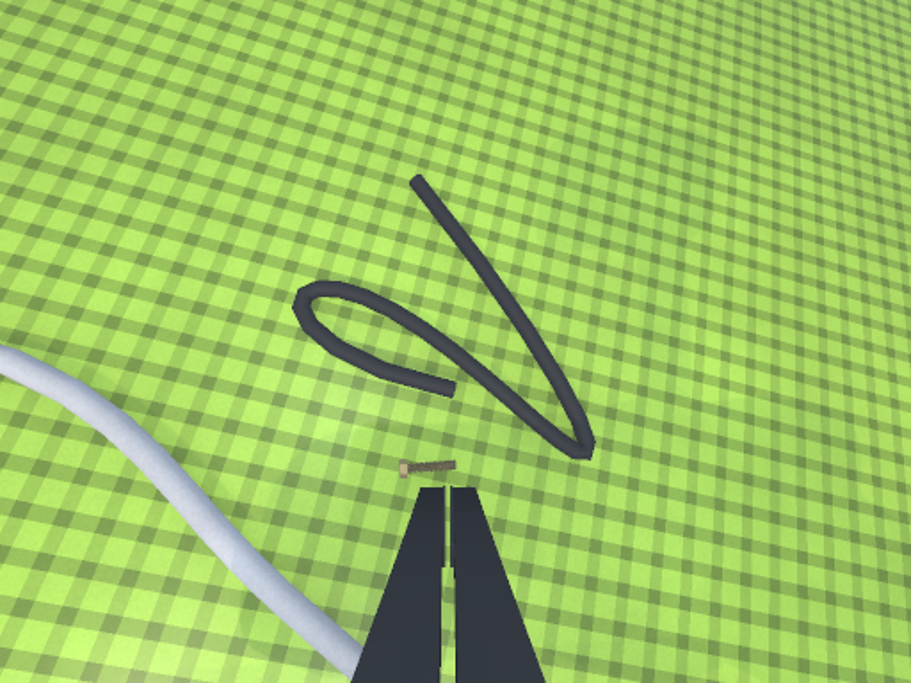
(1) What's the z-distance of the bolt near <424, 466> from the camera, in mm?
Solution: roughly 114 mm
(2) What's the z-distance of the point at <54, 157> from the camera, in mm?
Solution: roughly 122 mm
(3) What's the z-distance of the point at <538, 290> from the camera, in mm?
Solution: roughly 137 mm
